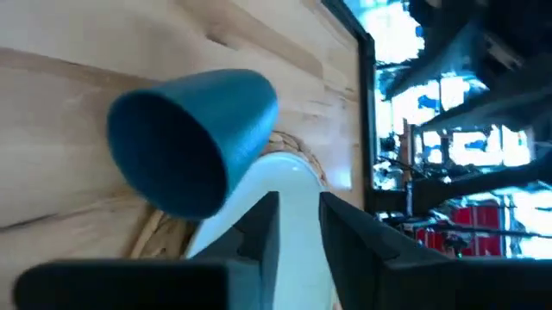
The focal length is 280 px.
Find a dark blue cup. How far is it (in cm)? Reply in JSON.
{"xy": [185, 160], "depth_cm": 16.2}
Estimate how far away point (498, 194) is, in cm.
44.3
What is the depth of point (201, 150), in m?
0.17
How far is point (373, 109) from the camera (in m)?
0.63
